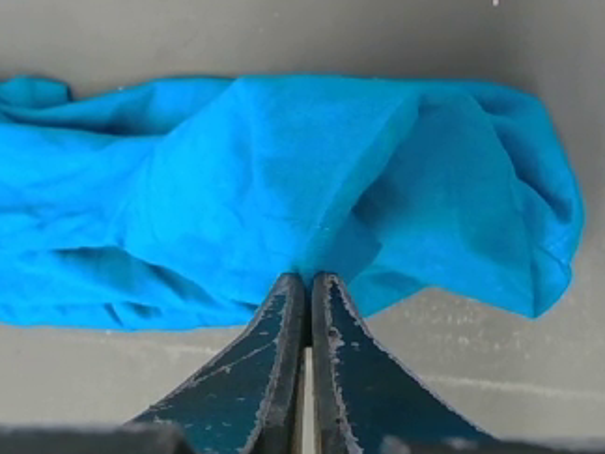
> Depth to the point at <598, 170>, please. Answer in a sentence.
The point at <598, 170> has a depth from the camera of 0.254 m.
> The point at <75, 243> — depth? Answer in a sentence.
The picture puts the point at <75, 243> at a depth of 0.302 m.
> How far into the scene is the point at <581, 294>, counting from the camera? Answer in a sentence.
Judging by eye, the point at <581, 294> is 0.265 m from the camera.
